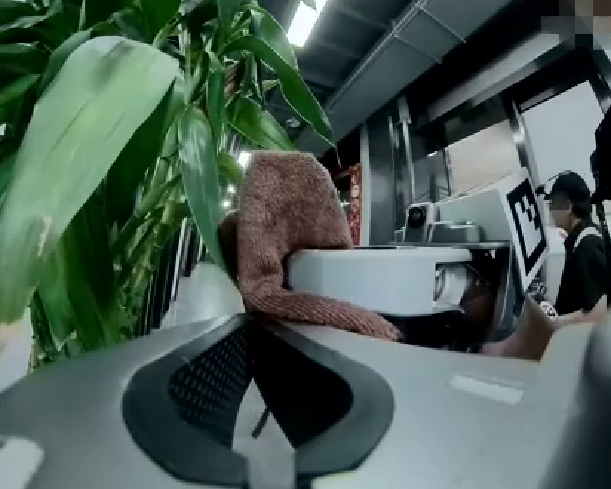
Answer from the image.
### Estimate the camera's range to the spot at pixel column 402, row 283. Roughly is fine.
4 in

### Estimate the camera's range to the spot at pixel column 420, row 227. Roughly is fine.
7 in

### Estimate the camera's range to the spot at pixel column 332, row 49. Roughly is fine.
73 in

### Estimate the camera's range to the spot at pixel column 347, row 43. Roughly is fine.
70 in

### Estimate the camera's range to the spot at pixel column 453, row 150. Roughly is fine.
89 in

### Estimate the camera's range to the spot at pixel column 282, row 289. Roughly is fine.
4 in

